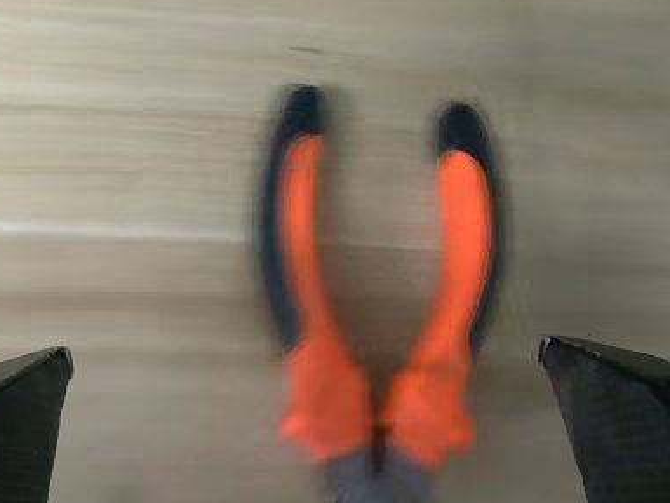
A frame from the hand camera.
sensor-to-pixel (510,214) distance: 201 millimeters
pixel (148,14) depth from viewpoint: 200 millimeters
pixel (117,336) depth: 170 millimeters
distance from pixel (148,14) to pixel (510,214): 118 millimeters
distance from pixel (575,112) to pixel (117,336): 148 millimeters
